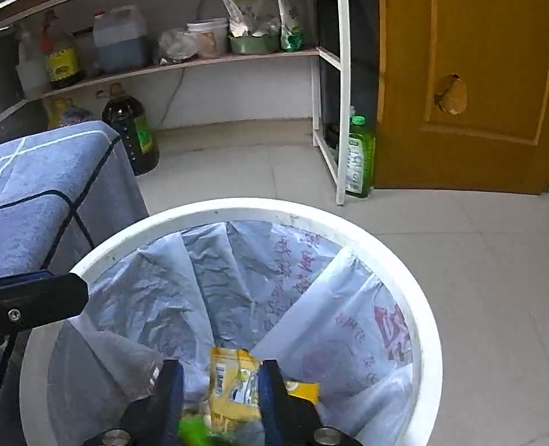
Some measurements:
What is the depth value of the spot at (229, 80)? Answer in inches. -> 45.9 inches
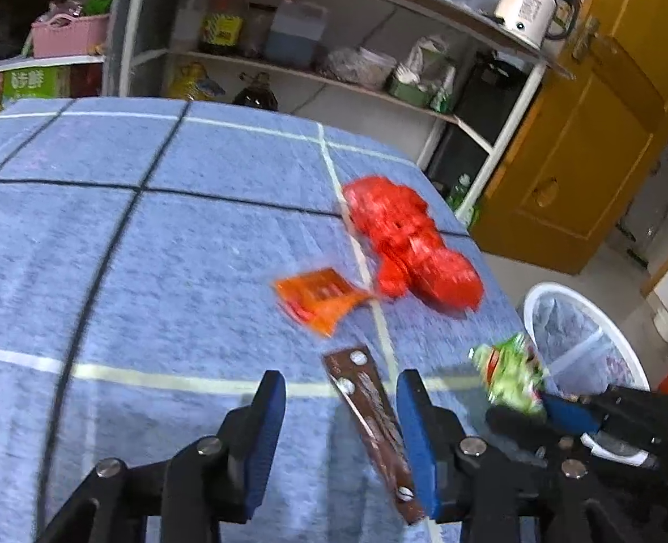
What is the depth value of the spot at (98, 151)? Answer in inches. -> 9.7 inches
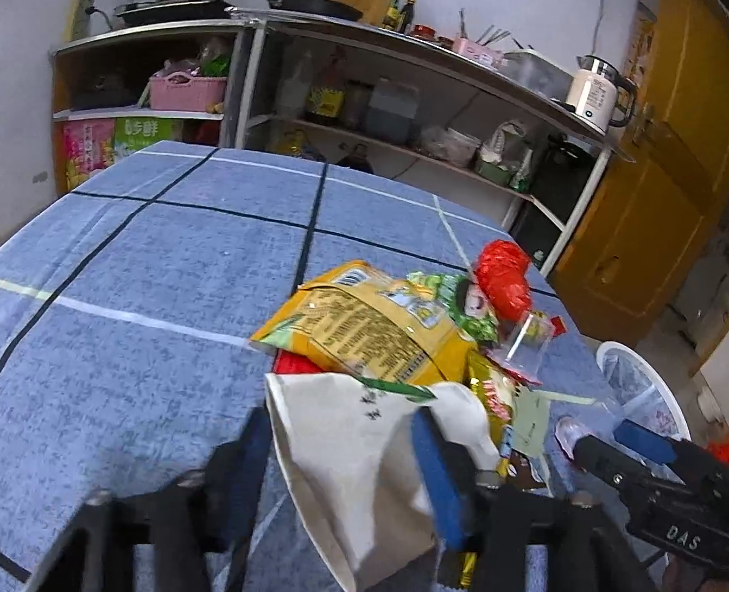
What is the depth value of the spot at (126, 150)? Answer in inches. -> 30.7 inches
